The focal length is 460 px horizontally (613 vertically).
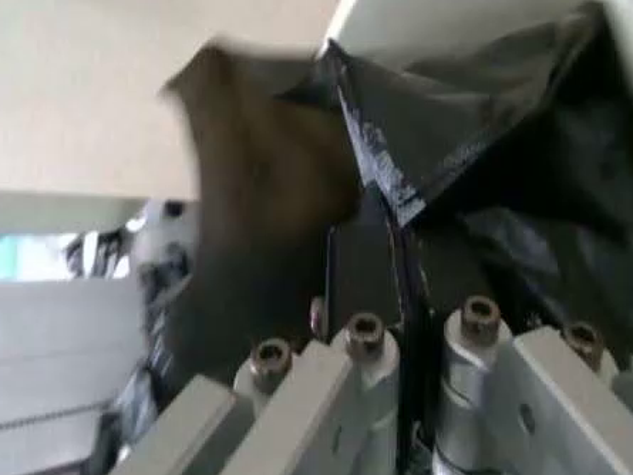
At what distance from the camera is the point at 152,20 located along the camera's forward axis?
0.584m

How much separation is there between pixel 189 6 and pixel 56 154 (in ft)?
0.980

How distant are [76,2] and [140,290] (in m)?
0.989

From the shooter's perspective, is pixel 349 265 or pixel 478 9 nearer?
pixel 349 265

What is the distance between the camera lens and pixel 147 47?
0.615 m

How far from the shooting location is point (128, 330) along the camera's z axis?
139.5cm

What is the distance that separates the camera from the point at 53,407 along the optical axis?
4.163 ft

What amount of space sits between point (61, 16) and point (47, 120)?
6.07 inches

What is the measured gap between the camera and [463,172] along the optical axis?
4.51 inches

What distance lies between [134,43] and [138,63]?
2.9 cm

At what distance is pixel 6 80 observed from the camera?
0.592 m

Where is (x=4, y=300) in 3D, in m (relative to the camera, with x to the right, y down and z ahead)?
(-0.826, 0.125, 1.262)

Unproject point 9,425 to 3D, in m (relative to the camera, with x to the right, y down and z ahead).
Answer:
(-0.768, 0.352, 1.200)

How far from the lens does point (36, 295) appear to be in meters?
1.308

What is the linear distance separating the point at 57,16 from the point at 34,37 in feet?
0.130

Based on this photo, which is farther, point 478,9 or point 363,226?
point 478,9

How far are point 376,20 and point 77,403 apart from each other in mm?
1278

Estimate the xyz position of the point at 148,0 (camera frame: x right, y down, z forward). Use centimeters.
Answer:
(-20.5, -21.8, 56.1)

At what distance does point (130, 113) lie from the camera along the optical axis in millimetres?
693

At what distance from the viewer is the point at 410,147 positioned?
0.406ft
